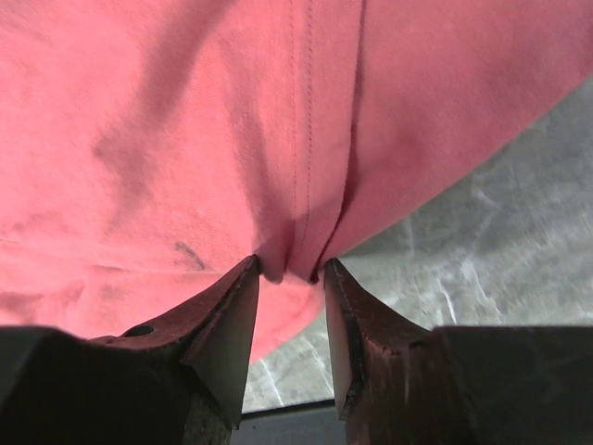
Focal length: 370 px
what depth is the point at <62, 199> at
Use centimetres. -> ~16.8cm
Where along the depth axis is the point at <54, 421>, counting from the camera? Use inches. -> ~1.4in
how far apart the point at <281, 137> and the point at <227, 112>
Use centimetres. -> ~2.1cm
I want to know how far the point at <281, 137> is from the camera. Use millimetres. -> ~128mm
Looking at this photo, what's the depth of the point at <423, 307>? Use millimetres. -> ~161mm
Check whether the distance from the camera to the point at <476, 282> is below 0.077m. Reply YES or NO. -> NO
